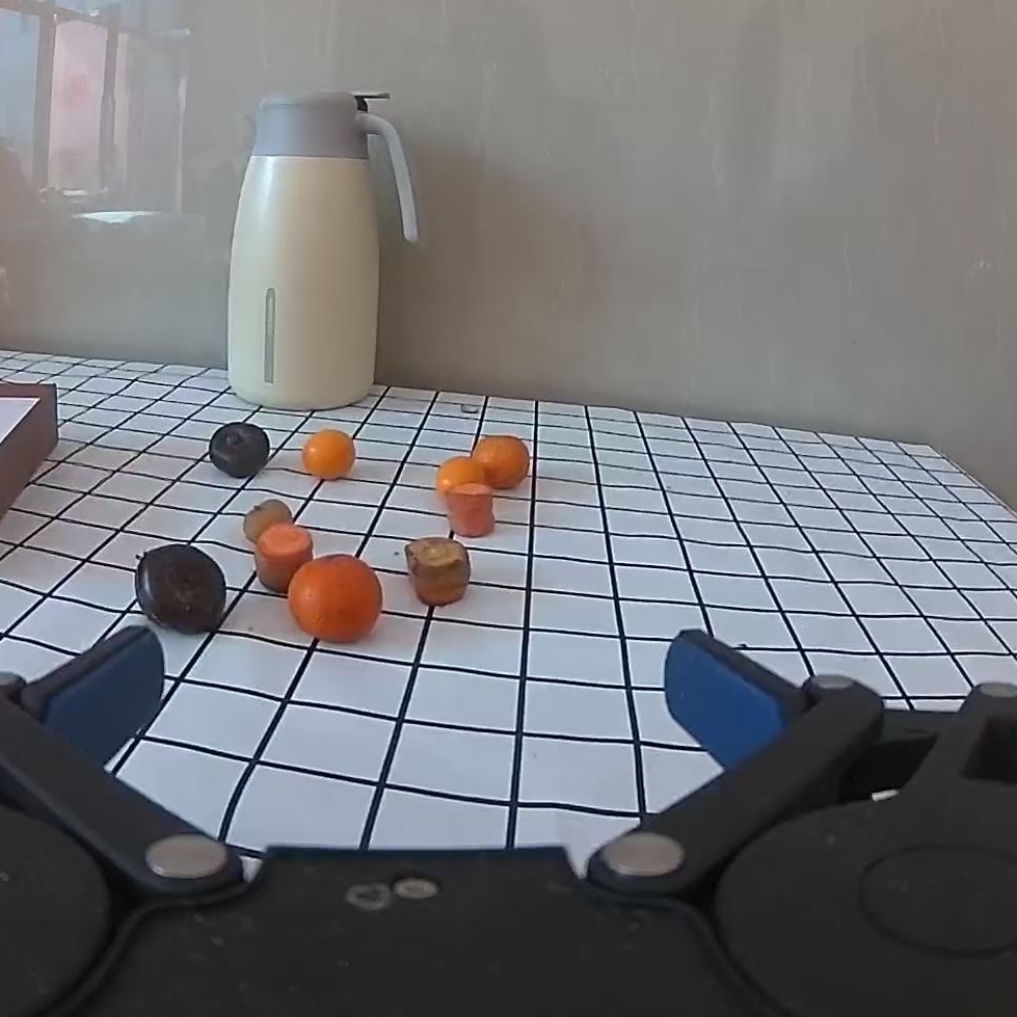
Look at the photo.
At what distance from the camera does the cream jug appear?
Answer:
24.3 inches.
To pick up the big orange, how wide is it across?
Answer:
1.7 inches.
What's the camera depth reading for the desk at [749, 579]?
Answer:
16.5 inches.
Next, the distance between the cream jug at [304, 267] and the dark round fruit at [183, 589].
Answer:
14.0 inches.
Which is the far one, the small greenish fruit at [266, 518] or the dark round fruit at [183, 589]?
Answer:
The small greenish fruit.
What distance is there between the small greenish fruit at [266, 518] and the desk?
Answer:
11.0 inches.
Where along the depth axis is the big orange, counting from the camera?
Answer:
13.2 inches.
